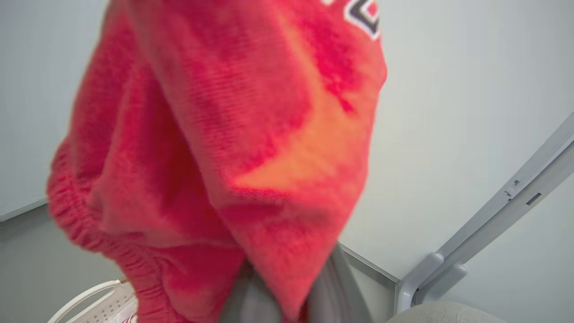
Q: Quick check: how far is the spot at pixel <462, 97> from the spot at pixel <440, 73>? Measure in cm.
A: Estimated: 6.9 cm.
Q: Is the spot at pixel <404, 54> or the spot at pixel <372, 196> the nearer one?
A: The spot at pixel <404, 54> is nearer the lens.
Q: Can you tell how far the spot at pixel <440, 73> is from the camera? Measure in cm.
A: It's roughly 45.7 cm from the lens.
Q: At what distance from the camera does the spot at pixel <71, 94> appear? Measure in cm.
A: Around 47.2 cm.
